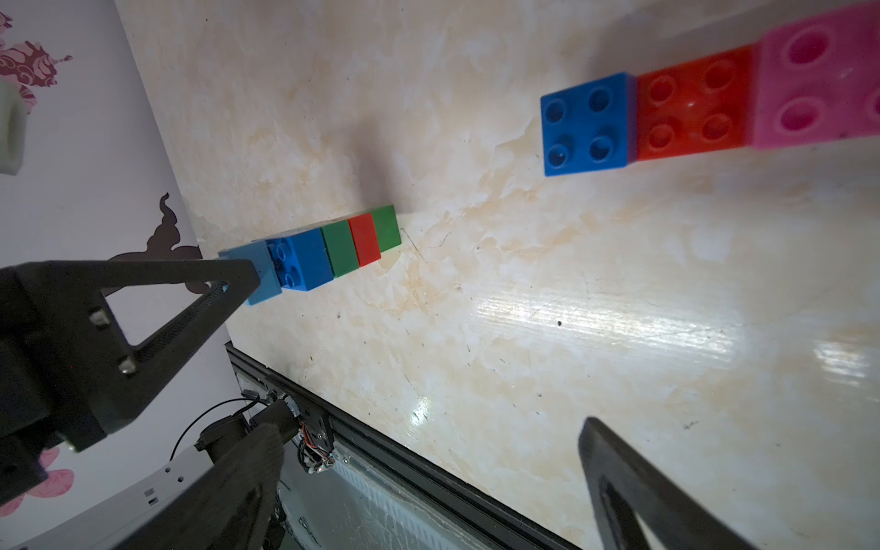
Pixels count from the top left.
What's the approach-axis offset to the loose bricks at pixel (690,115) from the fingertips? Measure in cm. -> 6.7 cm
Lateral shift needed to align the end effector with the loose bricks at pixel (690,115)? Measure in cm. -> 9.8 cm right
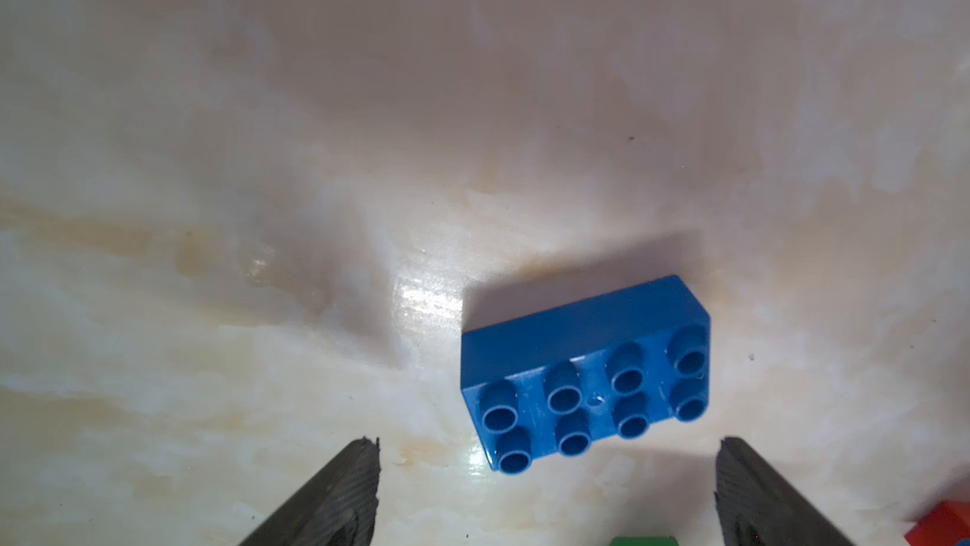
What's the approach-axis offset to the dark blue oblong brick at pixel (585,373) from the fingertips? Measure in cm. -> 1.2 cm
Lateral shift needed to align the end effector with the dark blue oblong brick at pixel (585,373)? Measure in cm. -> 1.1 cm right
